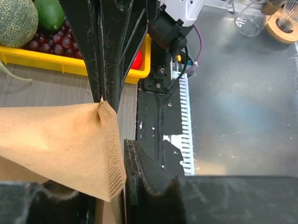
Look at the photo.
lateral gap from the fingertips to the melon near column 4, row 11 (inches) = left: 7.8
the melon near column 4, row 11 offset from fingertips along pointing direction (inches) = 12.3
